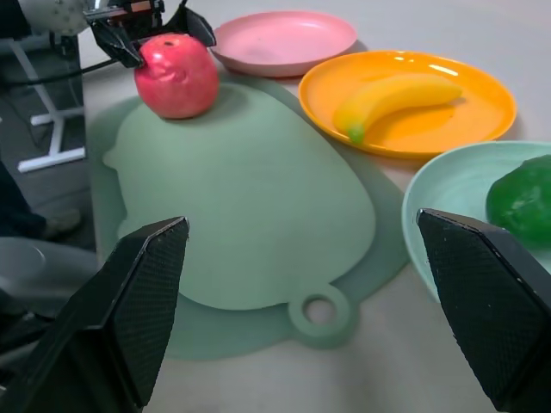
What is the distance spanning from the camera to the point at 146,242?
7.4 centimetres

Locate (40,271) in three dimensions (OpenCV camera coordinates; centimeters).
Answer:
(-27.7, 7.9, 40.5)

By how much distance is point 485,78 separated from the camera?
319 millimetres

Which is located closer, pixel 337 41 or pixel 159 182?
pixel 159 182

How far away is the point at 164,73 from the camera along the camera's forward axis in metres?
0.302

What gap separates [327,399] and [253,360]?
0.040 m

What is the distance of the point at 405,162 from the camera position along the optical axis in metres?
0.273

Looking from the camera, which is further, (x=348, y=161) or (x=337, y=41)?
(x=337, y=41)

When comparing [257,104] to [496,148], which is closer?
[496,148]

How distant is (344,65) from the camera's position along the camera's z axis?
374mm

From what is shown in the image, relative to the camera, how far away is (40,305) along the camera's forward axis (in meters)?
0.420

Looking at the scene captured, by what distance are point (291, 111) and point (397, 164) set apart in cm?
11.7

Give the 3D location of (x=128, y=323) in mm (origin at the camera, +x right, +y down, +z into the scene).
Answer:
(-26, 22, 62)

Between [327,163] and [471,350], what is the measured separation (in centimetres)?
20.9

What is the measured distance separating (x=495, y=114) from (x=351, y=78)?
14.3cm

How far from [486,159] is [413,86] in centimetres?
10.4

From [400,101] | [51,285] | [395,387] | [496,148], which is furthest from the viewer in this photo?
[51,285]

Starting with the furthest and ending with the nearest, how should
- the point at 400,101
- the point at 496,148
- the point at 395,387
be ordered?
the point at 400,101, the point at 496,148, the point at 395,387

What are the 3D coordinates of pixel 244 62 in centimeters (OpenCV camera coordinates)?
(-3.0, -16.3, 38.4)

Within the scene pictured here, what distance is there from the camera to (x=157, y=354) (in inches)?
2.95

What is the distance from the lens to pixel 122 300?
0.197ft

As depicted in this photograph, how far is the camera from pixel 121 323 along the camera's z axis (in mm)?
59

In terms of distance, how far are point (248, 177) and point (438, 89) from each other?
200 millimetres
